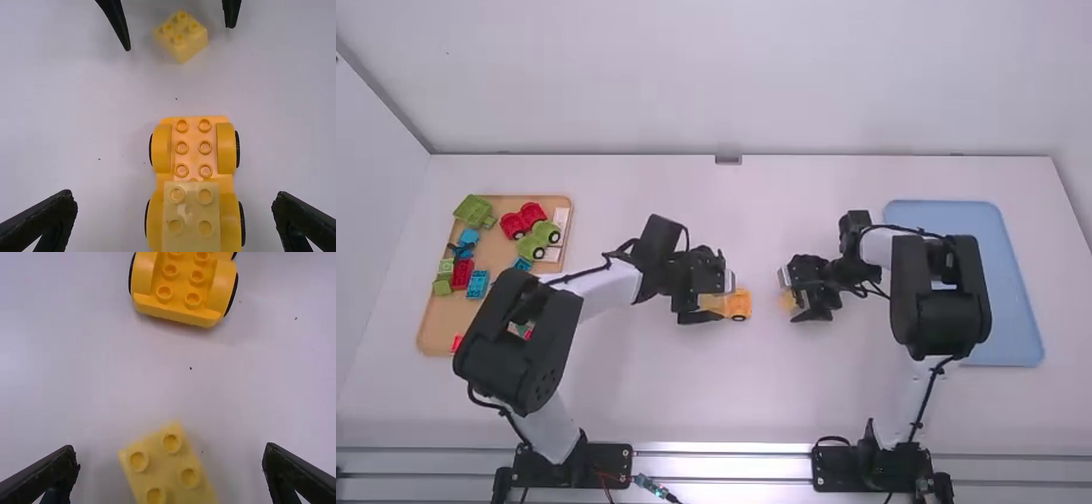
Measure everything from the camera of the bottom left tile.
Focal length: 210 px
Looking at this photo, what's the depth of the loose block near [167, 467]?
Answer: 0.09m
